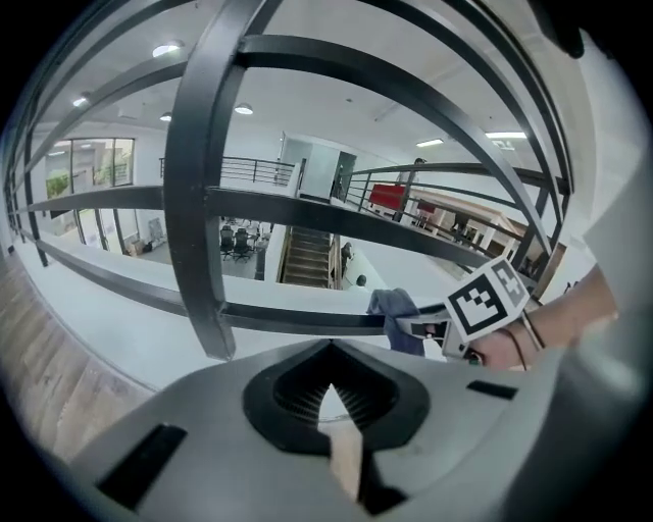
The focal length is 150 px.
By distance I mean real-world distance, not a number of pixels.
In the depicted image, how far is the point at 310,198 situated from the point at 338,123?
9.609ft

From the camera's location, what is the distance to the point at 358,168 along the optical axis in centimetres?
650.8

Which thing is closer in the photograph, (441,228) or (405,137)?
(441,228)

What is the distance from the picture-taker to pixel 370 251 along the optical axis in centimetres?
216.9

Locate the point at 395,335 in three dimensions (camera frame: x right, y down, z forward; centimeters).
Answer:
(11.8, 13.4, 24.9)

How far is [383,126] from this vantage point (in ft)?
14.622

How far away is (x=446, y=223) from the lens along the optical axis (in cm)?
463.2

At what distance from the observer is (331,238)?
4.815 metres

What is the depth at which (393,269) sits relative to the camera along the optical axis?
161.9cm

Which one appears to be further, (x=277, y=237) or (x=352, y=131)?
(x=352, y=131)

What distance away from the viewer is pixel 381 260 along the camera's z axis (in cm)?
188.4

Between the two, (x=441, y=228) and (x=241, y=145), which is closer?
(x=441, y=228)

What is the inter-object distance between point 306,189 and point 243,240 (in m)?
3.738

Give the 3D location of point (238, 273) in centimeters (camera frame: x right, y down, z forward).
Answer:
(-310.4, 41.0, 478.2)

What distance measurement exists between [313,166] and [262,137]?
2.638m

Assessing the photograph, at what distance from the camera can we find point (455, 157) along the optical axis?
12.793ft

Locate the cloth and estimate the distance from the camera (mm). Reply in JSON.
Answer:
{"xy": [393, 305], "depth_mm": 266}

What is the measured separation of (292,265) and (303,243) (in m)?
0.808

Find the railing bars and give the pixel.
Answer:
[194,203]
